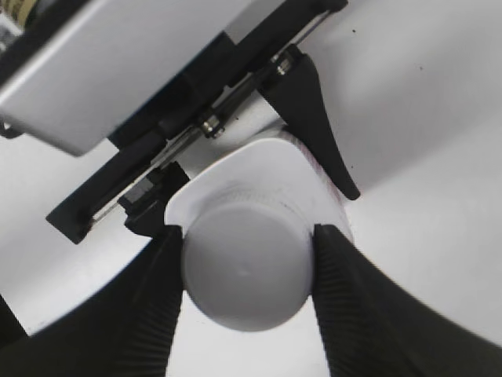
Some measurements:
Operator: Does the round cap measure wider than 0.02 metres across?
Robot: yes
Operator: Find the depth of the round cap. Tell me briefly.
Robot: The depth is 0.103 metres.
